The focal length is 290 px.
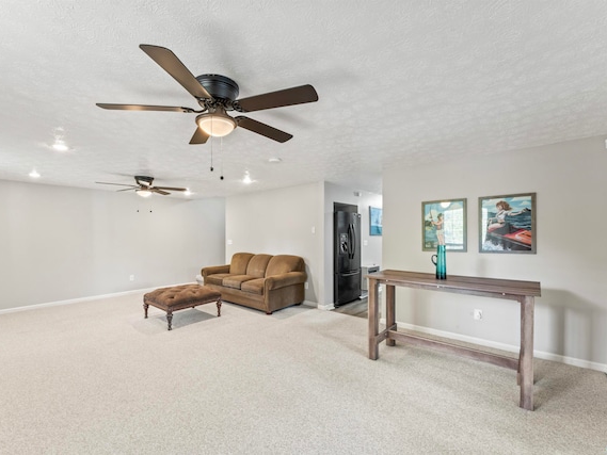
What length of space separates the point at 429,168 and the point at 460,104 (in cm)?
186

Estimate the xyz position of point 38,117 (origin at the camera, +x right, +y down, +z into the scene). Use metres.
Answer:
(-2.22, -0.92, 2.34)

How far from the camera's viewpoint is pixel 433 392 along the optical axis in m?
2.55

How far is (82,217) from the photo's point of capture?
582 centimetres

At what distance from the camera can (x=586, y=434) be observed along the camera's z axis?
2.07 m

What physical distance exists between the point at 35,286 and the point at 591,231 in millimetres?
8328

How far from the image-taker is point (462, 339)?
3.74 m

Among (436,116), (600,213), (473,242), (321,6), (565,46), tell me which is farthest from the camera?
(473,242)

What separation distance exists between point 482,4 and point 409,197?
3.08 metres

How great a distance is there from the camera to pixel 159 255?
7111 millimetres

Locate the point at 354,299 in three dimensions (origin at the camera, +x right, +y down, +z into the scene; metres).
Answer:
(1.04, 1.50, 6.01)

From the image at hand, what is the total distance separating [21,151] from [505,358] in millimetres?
5496

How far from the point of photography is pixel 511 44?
1.55m

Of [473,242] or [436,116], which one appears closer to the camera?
[436,116]

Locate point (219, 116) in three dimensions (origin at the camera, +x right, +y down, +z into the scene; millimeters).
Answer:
(-542, -707, 1828)

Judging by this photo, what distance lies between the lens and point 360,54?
162cm

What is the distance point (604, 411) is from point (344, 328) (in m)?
2.55

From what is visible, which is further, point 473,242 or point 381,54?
point 473,242

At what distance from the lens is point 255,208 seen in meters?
6.47

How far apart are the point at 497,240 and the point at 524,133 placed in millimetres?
1245

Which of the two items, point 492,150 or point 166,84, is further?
point 492,150

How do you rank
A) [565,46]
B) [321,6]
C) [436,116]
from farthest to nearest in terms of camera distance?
[436,116] → [565,46] → [321,6]

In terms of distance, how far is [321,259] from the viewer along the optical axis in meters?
5.33
